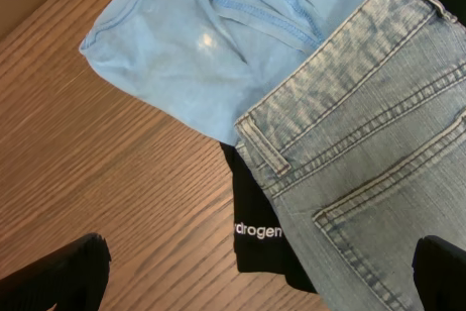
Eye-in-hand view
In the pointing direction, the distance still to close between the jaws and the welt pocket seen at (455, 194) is 11.1 cm.
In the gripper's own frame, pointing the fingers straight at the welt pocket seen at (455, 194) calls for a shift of 13.1 cm to the right and 5.7 cm down.
